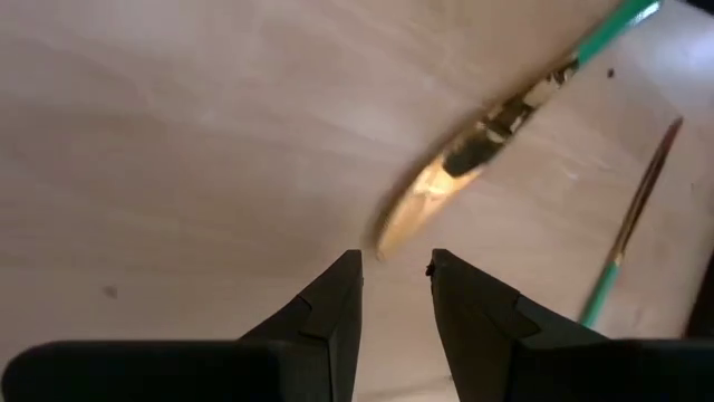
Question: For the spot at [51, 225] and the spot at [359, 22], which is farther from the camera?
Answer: the spot at [359, 22]

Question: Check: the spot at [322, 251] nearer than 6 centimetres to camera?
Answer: no

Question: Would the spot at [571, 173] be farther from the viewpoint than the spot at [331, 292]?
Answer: yes

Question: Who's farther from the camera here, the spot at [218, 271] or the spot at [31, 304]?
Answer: the spot at [218, 271]

